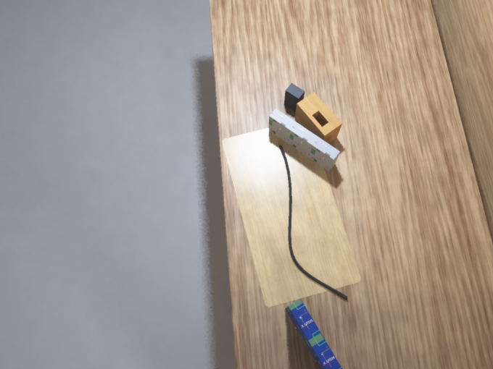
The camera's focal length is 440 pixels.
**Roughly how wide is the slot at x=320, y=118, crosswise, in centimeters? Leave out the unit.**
2.0

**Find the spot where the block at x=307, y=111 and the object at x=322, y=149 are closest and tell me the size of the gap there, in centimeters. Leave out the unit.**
1.1

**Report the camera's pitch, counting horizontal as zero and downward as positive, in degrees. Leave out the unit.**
71

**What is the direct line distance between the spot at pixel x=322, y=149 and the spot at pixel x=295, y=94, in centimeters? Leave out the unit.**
15.2

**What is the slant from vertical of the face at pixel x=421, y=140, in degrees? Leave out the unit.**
90

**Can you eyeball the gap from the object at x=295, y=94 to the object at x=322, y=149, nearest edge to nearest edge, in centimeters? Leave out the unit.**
5.3

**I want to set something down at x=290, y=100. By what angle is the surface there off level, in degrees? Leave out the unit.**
90

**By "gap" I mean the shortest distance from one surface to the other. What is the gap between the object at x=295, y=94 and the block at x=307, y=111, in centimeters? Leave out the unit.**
0.9

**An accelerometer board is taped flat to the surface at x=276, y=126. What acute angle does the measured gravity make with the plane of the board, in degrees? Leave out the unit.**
0

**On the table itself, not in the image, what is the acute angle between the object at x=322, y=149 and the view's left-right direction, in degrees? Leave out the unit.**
38

